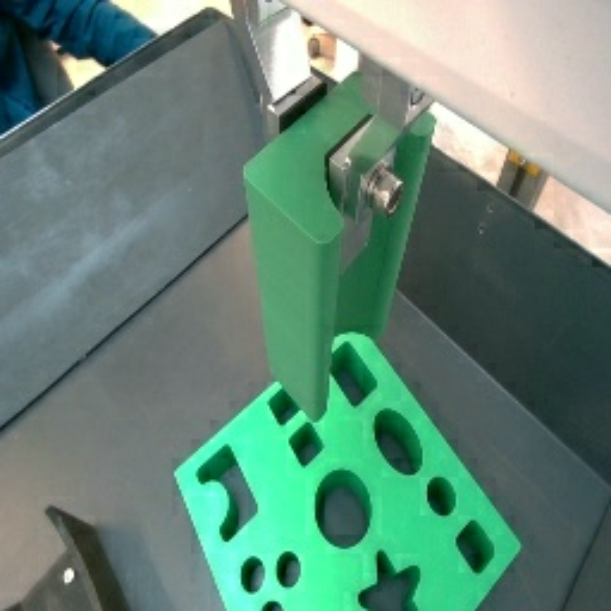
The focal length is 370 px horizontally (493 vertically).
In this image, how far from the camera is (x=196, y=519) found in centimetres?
34.8

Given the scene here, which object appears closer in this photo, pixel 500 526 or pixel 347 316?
pixel 347 316

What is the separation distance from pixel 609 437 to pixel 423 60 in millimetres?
428

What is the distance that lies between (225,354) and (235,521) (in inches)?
6.17

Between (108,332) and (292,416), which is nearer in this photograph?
(292,416)

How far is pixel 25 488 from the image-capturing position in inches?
16.47

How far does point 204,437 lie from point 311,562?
0.17 metres

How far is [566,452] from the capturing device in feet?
1.30

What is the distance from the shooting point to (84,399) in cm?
46.1

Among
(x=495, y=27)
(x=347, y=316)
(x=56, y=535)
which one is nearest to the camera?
(x=495, y=27)

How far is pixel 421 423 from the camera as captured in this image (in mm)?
372

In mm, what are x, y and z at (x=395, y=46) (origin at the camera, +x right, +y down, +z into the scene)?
(19, -39, 75)

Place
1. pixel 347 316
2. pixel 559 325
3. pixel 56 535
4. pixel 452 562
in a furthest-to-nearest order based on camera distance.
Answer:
pixel 56 535 > pixel 559 325 > pixel 452 562 > pixel 347 316

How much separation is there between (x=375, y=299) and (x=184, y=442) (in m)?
0.32

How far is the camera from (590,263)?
1.081ft

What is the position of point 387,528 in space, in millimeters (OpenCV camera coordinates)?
(80, 151, 333)

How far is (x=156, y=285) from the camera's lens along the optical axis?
51.9 centimetres

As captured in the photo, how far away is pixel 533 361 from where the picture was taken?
39.7 cm

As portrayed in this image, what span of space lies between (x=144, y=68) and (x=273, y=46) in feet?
1.43

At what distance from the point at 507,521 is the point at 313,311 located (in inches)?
14.14

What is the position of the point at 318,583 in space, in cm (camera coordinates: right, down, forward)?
(1.7, 18.0, 31.9)

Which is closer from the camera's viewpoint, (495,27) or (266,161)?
(495,27)

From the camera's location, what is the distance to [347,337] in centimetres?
42.0
